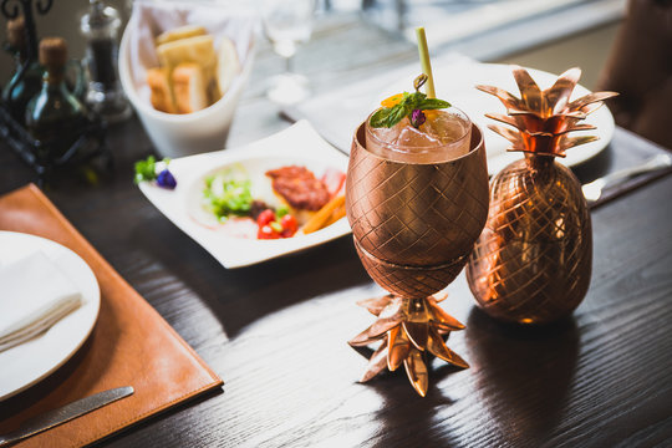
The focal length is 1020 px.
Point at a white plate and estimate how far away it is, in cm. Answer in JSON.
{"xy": [482, 103], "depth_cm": 102.1}
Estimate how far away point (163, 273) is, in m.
0.861
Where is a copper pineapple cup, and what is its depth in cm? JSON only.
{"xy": [413, 248], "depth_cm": 68.8}
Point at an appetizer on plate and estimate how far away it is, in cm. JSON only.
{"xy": [271, 202], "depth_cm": 94.0}
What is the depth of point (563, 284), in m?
0.756
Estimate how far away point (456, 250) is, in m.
0.696
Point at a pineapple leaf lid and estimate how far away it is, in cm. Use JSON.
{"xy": [544, 113], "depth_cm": 72.7}
